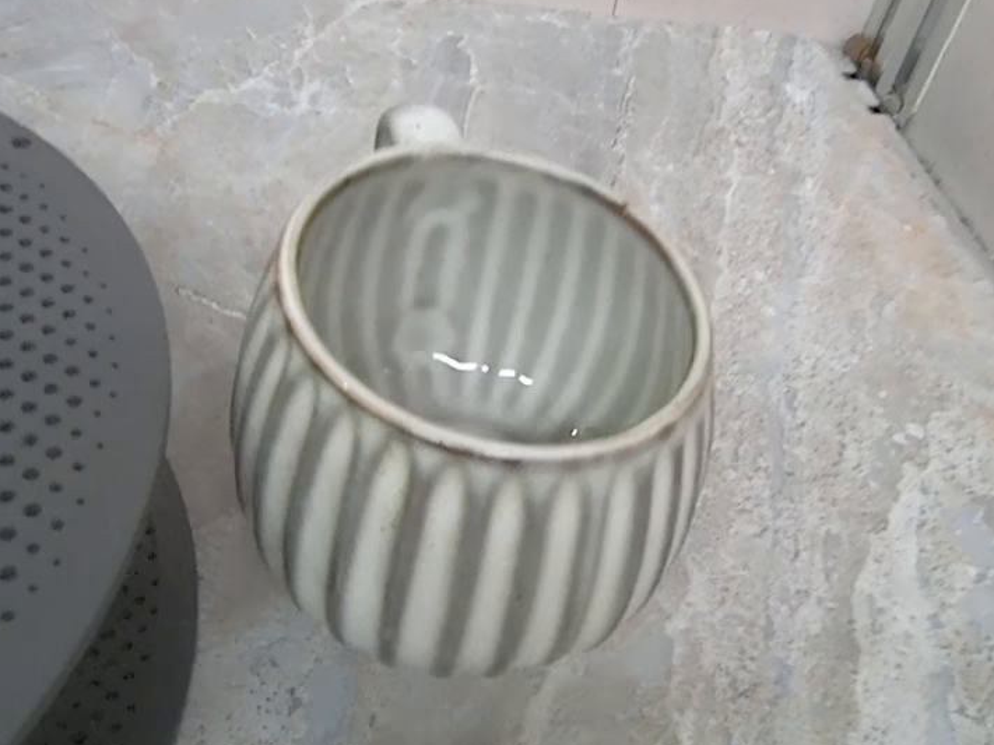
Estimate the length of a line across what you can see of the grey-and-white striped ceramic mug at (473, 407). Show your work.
Real size ≈ 10.5 cm
Edge pixels: (359, 650), (582, 177)
Size in the image = √((582 - 359)² + (650 - 177)²) = 523 px
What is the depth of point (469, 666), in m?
0.184
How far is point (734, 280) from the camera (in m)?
0.329
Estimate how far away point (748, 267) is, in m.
0.335
